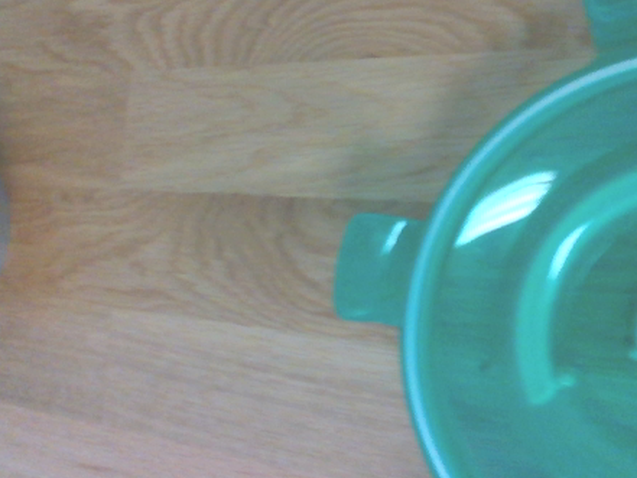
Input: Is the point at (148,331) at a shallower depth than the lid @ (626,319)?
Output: no
